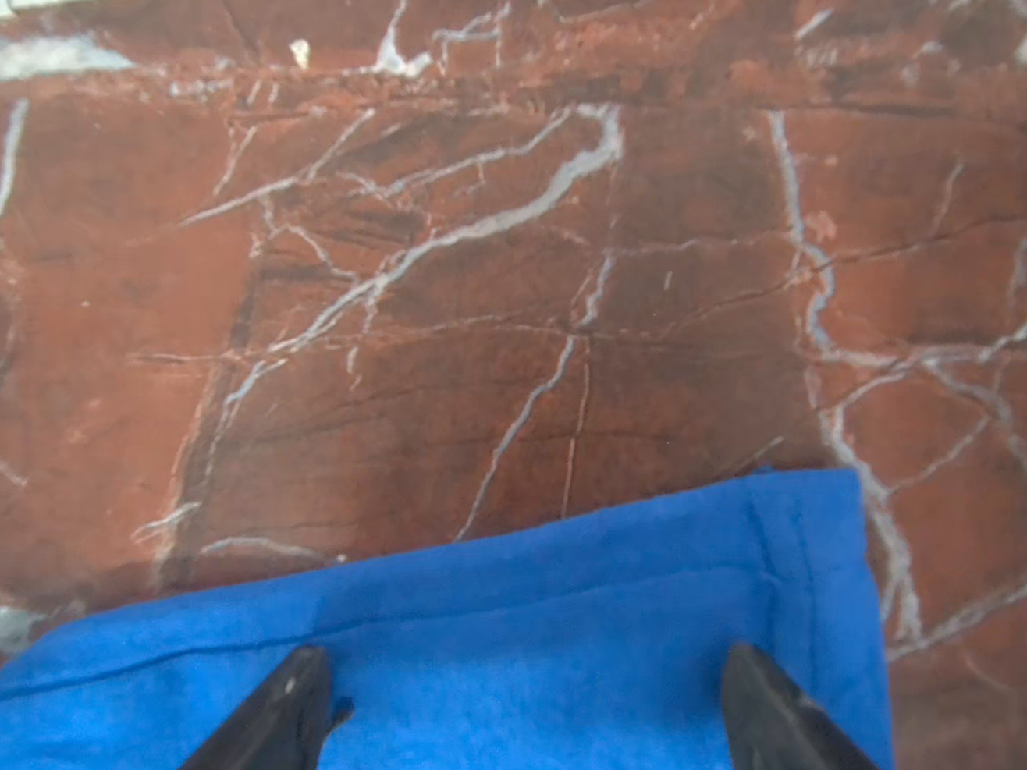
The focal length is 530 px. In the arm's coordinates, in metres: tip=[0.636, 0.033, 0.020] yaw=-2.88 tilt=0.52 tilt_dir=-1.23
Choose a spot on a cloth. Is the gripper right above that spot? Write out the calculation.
Cloth: at (531, 654)
Where the gripper would land: (514, 667)
Gap right in the image ≈ 0.003 m
Gap up in the image ≈ 0.002 m
Image right, in the arm's axes = (cos(yaw), sin(yaw)) = (cos(-2.88), sin(-2.88)) = (-0.966, -0.259)
Image up, in the arm's axes = (-sin(yaw), cos(yaw)) = (0.259, -0.966)
Move = gap right × image right + gap up × image up = 0.003 × (-0.966, -0.259) + 0.002 × (0.259, -0.966) = (-0.002, -0.003) m
New position = tip + move = (0.636, 0.033) + (-0.002, -0.003) = (0.634, 0.030) m
Distance to move = √((-0.002)² + (-0.003)²) = 0.004 m
Lined up (within 0.02 m)? 0.004 < 0.02, so yes
